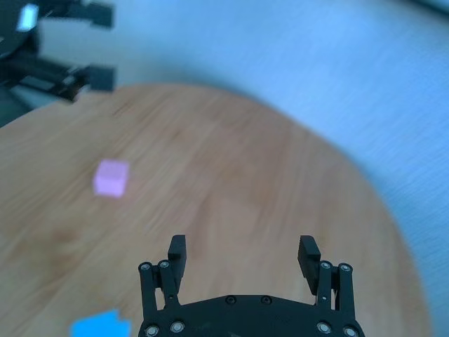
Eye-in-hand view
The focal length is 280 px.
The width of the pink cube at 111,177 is 3.7 centimetres.
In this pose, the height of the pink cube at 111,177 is 3.1 centimetres.
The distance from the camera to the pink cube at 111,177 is 32.2 centimetres.
